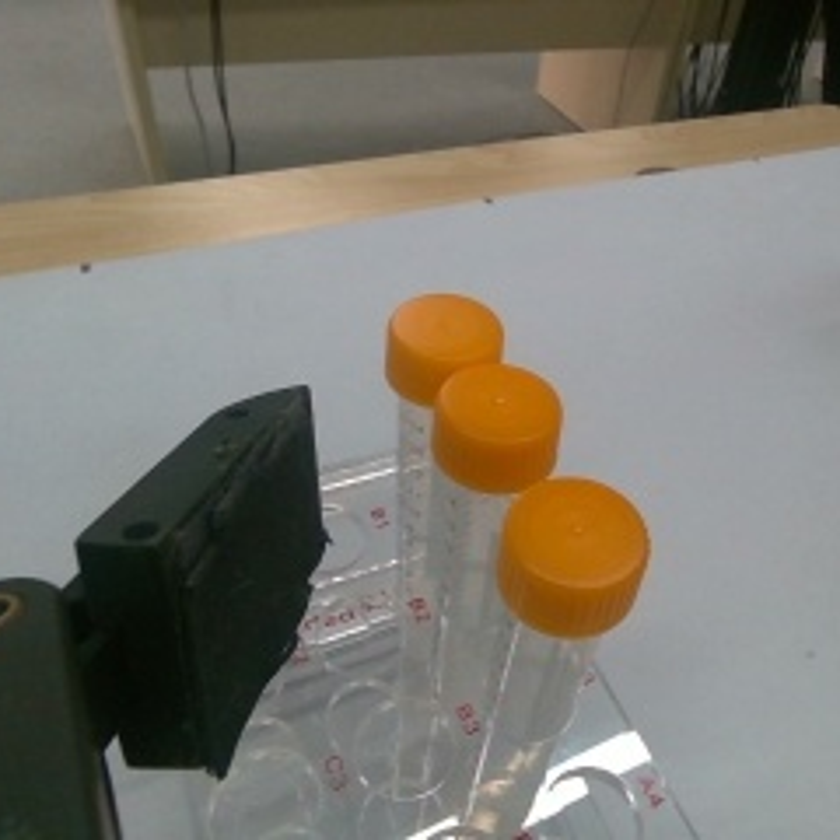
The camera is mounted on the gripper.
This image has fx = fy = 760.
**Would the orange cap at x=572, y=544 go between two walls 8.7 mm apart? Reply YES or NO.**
NO

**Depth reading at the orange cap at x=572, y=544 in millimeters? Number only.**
103

